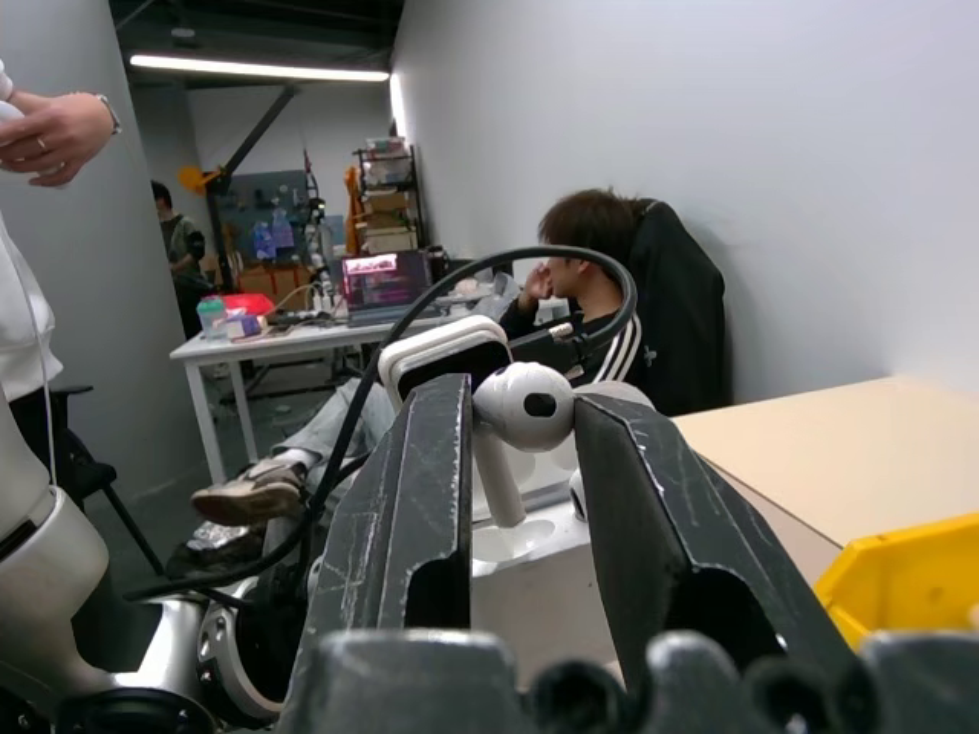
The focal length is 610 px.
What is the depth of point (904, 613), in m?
0.351
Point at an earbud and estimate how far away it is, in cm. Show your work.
Pixel: (525, 401)
Opposite edges: (495, 374), (563, 437)
Span in pixels = √((563 − 495)² + (437 − 374)²) = 93 px
True span ≈ 1.6 cm
Depth = focal length × true span ÷ span in pixels = 610 × 1.6 ÷ 93 = 10.5 cm
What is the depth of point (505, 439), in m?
0.103
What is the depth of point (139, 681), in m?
0.275
